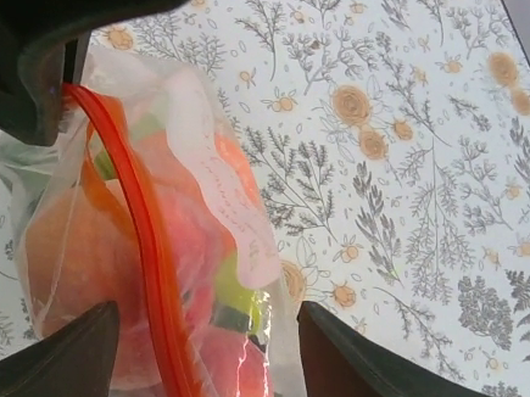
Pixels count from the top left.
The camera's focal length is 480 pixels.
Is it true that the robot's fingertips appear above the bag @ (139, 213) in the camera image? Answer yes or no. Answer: no
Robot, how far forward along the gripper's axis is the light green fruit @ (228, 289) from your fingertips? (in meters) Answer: about 0.014 meters
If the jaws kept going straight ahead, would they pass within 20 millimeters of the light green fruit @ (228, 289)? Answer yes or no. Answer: yes
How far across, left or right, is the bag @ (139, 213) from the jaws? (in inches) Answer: left by 0.7 inches
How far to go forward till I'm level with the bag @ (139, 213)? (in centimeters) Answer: about 1.1 centimeters
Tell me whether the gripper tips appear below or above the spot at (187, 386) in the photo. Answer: above
